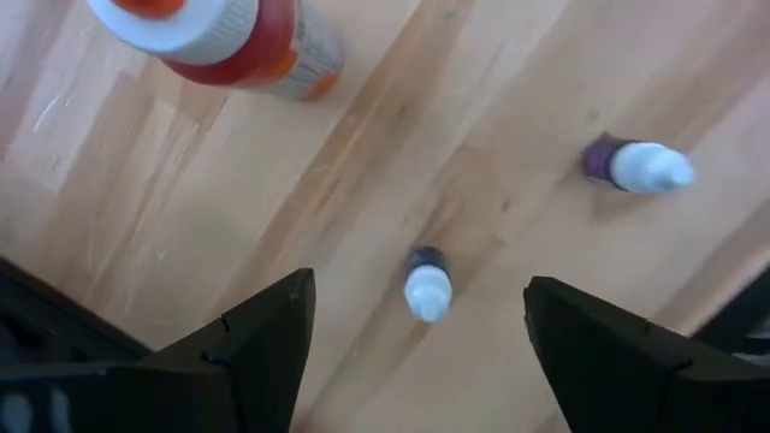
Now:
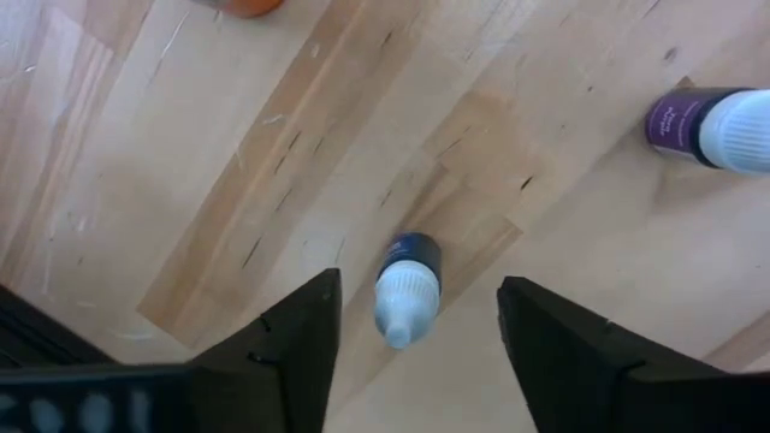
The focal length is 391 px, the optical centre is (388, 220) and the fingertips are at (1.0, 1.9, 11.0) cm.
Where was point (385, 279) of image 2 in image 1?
[413, 279]
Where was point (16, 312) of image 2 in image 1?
[104, 329]
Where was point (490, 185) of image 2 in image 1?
[480, 209]
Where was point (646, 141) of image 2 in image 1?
[584, 173]
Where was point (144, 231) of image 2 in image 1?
[215, 256]
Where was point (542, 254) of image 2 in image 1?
[521, 258]
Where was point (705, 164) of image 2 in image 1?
[619, 189]
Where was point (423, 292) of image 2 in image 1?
[442, 287]
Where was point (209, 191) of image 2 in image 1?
[269, 223]
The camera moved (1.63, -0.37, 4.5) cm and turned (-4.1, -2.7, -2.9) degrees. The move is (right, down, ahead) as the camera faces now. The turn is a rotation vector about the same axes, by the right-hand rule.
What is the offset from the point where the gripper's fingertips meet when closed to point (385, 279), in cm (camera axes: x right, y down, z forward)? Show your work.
Same point in image 1: (413, 279)
Lens distortion: small
Corrected for the turn = (413, 279) rotated by (4.1, 2.7, 2.9) degrees = (429, 252)
Shift in x = 429 - 385 = 44 px
Pixels from centre = 429 - 388 = 41 px
Depth = (focal length * move right - pixels from centre * move ahead) / shift = (391 * 1.63 - 41 * 4.5) / 44 = (637.33 - 184.5) / 44 = 452.83 / 44 = 10.3 cm
Right of the camera = (x - centre x) * depth / focal length = (385 - 388) * 10.3 / 391 = -0.1 cm
Down from the camera = (y - centre y) * depth / focal length = (279 - 220) * 10.3 / 391 = 1.6 cm
From the fingertips = (right, down, depth) - fingertips = (-0.1, 1.6, 10.3) - (1.0, 1.9, 11.0) = (-1.1, -0.3, -0.7) cm
Between the fingers? yes
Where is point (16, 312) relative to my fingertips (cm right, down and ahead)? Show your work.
Same point in image 1: (104, 329)
Lens distortion: small
Corrected for the turn = (104, 329) rotated by (4.1, 2.7, 2.9) degrees = (131, 283)
Shift in x = 131 - 16 = 115 px
Pixels from centre = 131 - 388 = -257 px
Depth = (focal length * move right - pixels from centre * move ahead) / shift = (391 * 1.63 - (-257) * 4.5) / 115 = (637.33 - (-1156.5)) / 115 = 1793.83 / 115 = 15.6 cm
Right of the camera ~ -15.0 cm
Down from the camera ~ 3.7 cm
From the fingertips = (right, down, depth) - fingertips = (-15.0, 3.7, 15.6) - (1.0, 1.9, 11.0) = (-16.0, 1.8, 4.6) cm
Between the fingers? no
